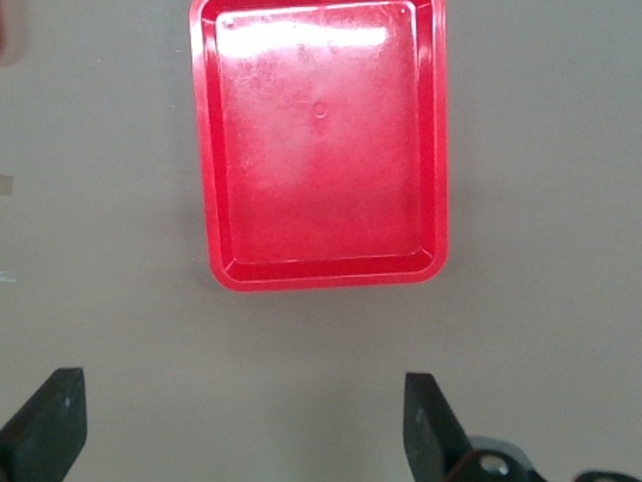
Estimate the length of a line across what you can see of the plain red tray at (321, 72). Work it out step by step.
Physical span ~ 26.2 cm
Edges: (200, 139), (446, 123)
Span in pixels = sqrt((446 - 200)**2 + (139 - 123)**2) = 247 px
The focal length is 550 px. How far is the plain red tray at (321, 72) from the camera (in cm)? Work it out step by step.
Distance = focal length * physical span / span in pixels = 550 * 26.2 / 247 = 58.3 cm
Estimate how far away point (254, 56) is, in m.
0.595
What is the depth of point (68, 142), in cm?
61.5
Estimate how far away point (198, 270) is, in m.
0.638
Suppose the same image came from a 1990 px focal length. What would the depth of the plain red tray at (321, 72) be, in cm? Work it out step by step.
Distance = focal length * physical span / span in pixels = 1990 * 26.2 / 247 = 211.1 cm
